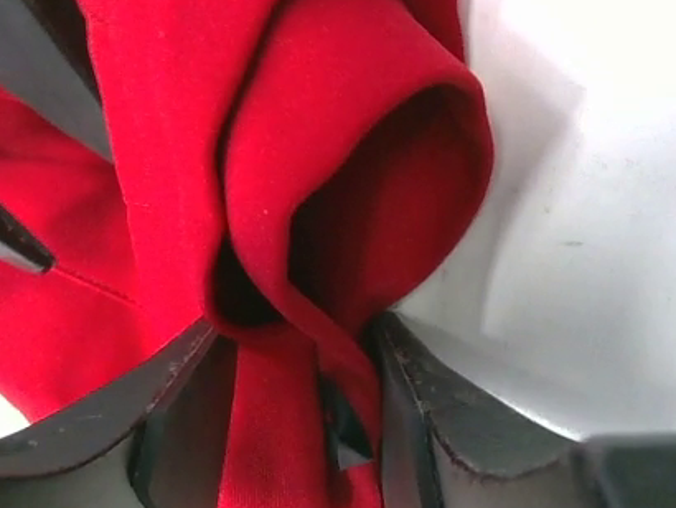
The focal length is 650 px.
Input: what depth is the surface at (x=403, y=17) at
a: 10.6 cm
b: 5.2 cm
c: 2.5 cm
d: 21.6 cm
Output: a
Input: What is the depth value of the surface at (x=236, y=121)?
a: 10.4 cm
b: 4.9 cm
Output: a
Input: Farther one, the surface at (x=622, y=75) or the surface at (x=352, y=281)?
a: the surface at (x=352, y=281)
b: the surface at (x=622, y=75)
Output: a
Input: Distance between the surface at (x=68, y=55) and the surface at (x=403, y=17) please
a: 15.2 cm
b: 28.8 cm
c: 8.0 cm
Output: c
Input: What's the distance between the surface at (x=236, y=121) and the surface at (x=352, y=281)?
a: 6.5 cm
b: 2.7 cm
c: 4.2 cm
d: 10.3 cm
Output: c
